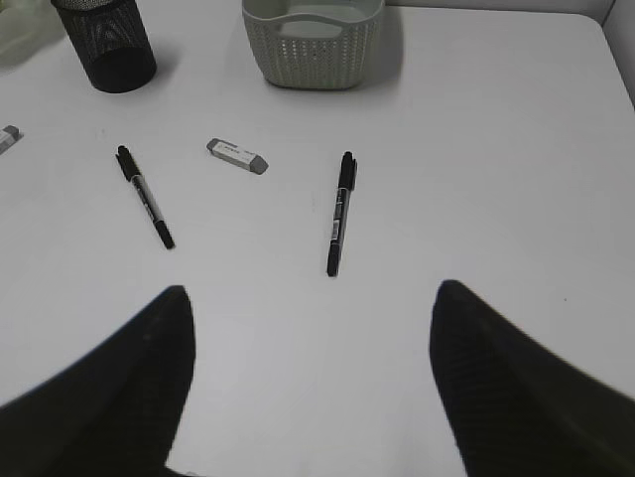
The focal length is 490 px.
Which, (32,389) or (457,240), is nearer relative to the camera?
(32,389)

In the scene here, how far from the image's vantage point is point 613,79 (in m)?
0.55

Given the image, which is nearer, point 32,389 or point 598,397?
point 598,397

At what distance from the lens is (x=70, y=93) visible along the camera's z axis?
1.813 feet

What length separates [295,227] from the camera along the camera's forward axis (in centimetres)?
43.2

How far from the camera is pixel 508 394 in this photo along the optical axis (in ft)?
0.26

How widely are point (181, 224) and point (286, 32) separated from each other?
216mm

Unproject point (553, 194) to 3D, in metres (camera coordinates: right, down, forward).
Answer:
(0.214, -0.024, 0.448)

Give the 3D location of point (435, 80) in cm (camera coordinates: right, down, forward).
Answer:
(13.1, -15.7, 55.3)

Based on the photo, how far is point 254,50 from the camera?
51.9 cm

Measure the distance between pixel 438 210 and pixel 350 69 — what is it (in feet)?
0.61

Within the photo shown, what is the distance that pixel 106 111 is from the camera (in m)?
0.53

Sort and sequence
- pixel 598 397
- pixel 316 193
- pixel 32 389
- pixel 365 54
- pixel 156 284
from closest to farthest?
pixel 598 397, pixel 32 389, pixel 156 284, pixel 316 193, pixel 365 54

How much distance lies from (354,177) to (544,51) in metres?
0.30

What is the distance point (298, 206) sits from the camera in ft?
1.47

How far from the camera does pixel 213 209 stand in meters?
0.45

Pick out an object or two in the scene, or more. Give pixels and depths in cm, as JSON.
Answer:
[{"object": "pen holder", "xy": [104, 45], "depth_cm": 51.3}, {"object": "basket", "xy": [312, 39], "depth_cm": 48.3}, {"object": "eraser", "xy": [238, 155], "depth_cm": 47.5}]

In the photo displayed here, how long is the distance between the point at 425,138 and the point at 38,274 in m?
0.38
